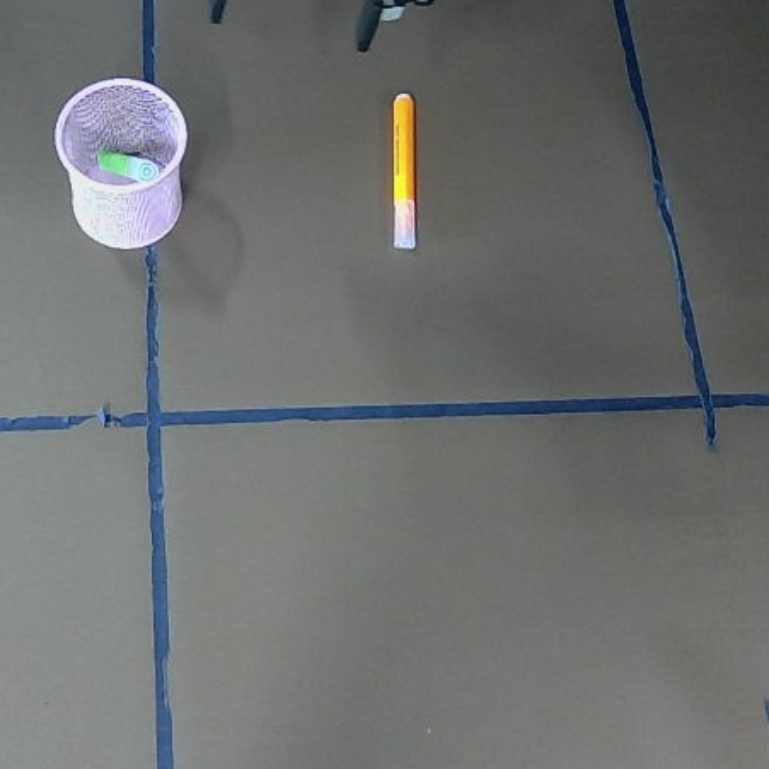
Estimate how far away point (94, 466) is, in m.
0.81
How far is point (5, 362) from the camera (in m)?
0.85
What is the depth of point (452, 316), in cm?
87.9
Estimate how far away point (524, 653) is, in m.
0.78
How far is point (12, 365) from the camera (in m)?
0.85
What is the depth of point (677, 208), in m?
0.92
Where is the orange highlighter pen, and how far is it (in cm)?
(403, 113), 93.5 cm
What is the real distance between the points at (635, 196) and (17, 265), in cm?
48.3
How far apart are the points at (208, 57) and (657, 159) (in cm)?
36.9
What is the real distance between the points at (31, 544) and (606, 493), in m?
0.40
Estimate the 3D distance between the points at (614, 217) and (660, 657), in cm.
33.0
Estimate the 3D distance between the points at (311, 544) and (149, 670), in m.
0.14
